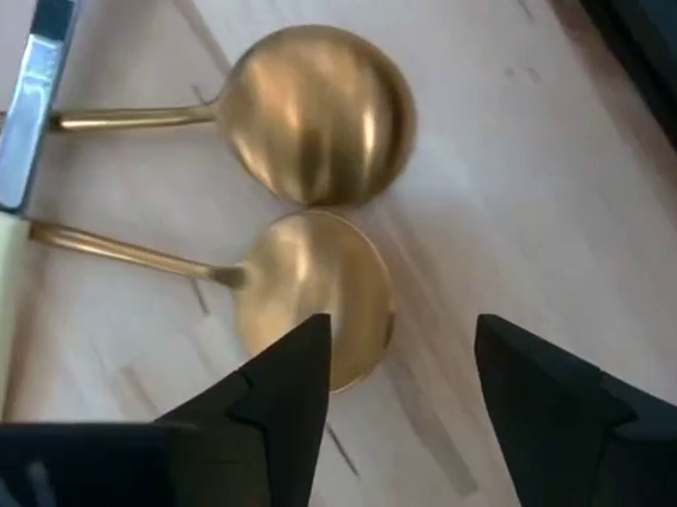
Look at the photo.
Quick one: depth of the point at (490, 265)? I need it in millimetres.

about 128 millimetres

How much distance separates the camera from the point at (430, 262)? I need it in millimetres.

about 131 millimetres

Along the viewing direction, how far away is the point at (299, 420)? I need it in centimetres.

about 7.6 centimetres

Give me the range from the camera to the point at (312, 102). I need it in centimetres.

about 12.4 centimetres

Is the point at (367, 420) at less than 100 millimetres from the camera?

no

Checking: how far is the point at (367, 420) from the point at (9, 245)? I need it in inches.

about 4.9 inches

